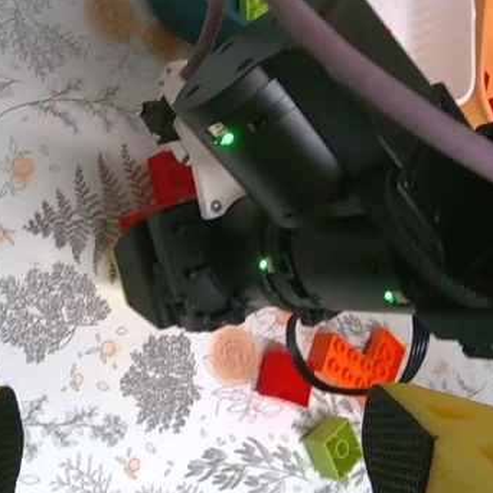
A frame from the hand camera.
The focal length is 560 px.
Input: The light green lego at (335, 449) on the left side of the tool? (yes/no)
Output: no
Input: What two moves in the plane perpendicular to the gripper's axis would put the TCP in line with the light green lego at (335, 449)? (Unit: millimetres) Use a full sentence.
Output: Aligning the claw with the light green lego at (335, 449) in the gripper's own frame takes 108 millimetres to the right and 260 millimetres down.
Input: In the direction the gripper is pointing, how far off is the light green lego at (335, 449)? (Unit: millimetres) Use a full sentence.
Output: The light green lego at (335, 449) lies ahead of the gripper tips, along the gripper axis, by 215 millimetres.
